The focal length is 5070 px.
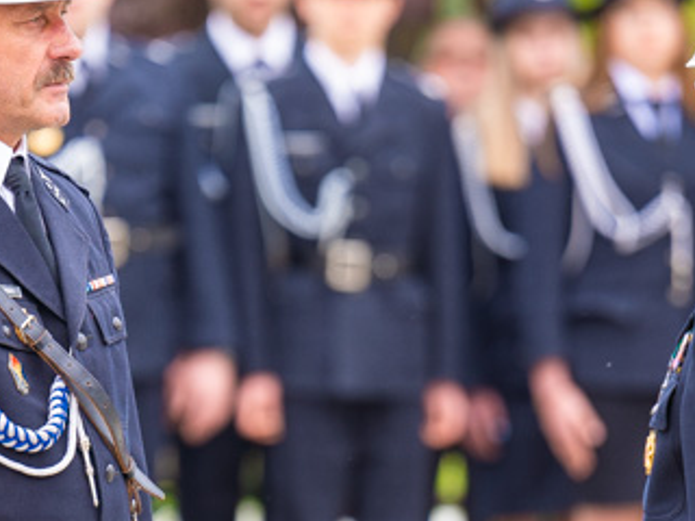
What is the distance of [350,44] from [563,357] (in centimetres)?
116

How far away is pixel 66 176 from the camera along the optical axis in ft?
26.2

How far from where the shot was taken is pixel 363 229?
1538cm

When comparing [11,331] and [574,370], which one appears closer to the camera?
[11,331]

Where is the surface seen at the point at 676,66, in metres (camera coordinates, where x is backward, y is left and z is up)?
(-18.04, -1.17, 0.69)

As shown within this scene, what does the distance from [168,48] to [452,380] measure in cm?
178

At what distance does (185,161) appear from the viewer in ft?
51.4

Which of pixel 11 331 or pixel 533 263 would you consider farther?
pixel 533 263

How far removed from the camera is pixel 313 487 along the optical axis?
15.5 meters

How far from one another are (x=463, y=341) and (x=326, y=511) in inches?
30.4

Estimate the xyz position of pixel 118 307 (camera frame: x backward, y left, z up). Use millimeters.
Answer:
(-7748, 350, -71)

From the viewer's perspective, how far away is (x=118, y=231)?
51.7ft

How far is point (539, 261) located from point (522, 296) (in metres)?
0.21

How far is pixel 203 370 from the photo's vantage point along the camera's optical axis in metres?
15.4

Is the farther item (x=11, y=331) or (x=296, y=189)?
(x=296, y=189)

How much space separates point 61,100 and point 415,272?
838 centimetres

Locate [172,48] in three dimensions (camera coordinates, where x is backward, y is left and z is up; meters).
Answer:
(-16.91, 0.58, 0.71)

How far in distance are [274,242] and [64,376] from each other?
8290mm

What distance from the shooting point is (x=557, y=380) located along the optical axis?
15471mm

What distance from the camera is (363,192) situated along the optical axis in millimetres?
15357

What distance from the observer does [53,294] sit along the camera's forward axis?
7.28 m
